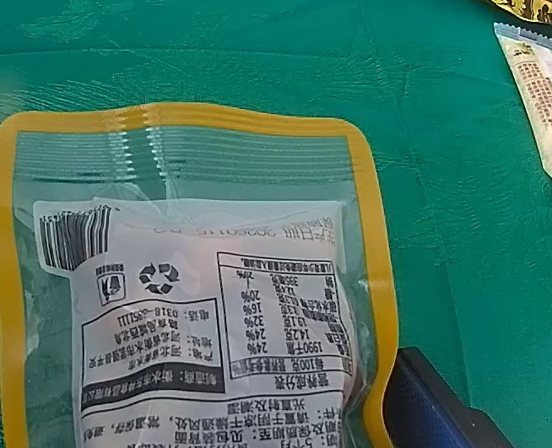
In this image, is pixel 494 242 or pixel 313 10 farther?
pixel 313 10

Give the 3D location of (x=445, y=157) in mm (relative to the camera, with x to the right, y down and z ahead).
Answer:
(57, -21, 167)

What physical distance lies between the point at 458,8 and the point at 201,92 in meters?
0.147

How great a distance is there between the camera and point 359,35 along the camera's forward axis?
19.7cm

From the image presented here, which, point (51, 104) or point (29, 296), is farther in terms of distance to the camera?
point (51, 104)

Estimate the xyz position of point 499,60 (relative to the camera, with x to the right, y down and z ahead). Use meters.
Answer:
(0.103, -0.069, 0.209)

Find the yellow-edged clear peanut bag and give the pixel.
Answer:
(197, 401)

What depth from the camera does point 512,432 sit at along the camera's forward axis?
118mm

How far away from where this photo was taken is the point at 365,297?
0.377 ft

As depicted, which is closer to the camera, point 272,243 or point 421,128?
point 272,243

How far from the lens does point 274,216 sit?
117mm

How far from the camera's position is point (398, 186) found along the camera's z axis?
0.155 m

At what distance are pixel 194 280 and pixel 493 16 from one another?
0.215m

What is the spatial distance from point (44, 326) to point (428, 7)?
21.2cm

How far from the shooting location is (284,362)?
97 mm

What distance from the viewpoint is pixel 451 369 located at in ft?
0.411

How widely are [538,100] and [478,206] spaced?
6.2 cm

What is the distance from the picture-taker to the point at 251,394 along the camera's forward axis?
0.298 feet
